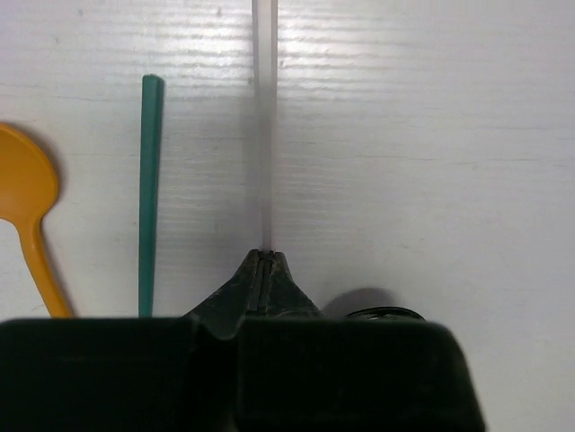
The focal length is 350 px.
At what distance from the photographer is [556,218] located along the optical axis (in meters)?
0.175

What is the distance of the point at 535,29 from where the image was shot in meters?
0.145

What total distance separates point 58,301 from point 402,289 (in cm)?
16.5

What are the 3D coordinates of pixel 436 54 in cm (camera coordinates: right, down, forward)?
(6.5, -6.9, 14.5)

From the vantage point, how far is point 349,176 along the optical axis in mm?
159

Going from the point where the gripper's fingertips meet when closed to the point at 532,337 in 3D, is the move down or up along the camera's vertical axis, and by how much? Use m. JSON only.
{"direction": "down", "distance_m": 0.050}

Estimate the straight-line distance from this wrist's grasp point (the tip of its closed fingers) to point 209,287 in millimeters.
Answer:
40

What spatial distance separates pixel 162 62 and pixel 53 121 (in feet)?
0.165

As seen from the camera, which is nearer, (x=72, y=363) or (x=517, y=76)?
(x=72, y=363)

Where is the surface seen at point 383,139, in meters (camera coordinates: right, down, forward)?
(0.045, -0.035, 0.155)

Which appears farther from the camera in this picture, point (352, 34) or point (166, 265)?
point (166, 265)

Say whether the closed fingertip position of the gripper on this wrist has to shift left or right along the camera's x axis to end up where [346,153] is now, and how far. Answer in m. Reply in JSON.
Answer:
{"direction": "right", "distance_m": 0.034}

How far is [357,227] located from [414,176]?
35 mm

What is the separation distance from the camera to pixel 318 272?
0.173 meters

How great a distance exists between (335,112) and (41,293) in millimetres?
152

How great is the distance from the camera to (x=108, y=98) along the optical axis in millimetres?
140

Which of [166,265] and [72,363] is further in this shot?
[166,265]

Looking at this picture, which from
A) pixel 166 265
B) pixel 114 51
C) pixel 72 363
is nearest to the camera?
pixel 72 363

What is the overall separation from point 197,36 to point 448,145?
117mm

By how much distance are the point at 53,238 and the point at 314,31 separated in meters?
0.143

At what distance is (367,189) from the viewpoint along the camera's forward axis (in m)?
0.162

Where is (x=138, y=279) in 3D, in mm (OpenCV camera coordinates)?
(-67, 28, 166)

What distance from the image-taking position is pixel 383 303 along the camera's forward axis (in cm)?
18.2

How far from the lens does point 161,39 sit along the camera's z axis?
13.5cm

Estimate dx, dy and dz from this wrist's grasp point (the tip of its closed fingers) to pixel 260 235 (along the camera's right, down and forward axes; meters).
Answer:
(-0.004, -0.009, 0.015)

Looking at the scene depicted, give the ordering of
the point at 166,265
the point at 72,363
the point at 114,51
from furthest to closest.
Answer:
the point at 166,265
the point at 114,51
the point at 72,363

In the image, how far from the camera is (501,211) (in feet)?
0.562
